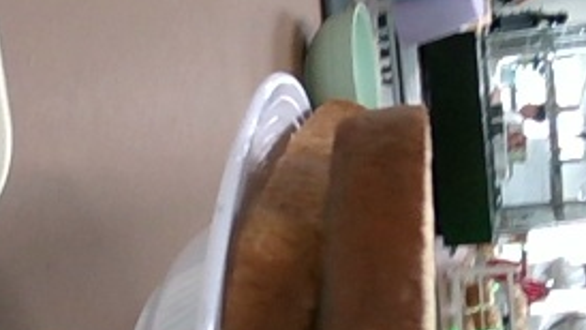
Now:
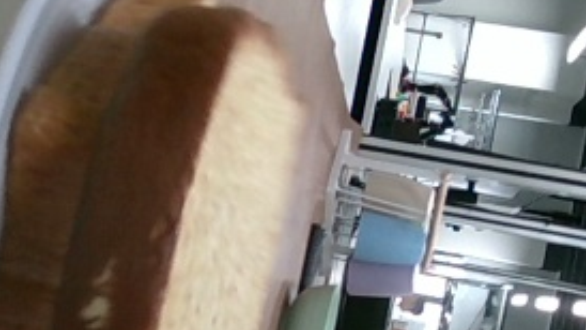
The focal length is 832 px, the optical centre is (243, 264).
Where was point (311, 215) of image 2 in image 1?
out of view
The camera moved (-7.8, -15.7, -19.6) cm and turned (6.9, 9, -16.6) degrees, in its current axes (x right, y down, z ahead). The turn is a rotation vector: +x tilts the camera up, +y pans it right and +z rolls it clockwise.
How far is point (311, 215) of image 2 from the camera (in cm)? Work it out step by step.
In image 1: out of view, so can't triangulate
Depth by eye ~ 110.3 cm
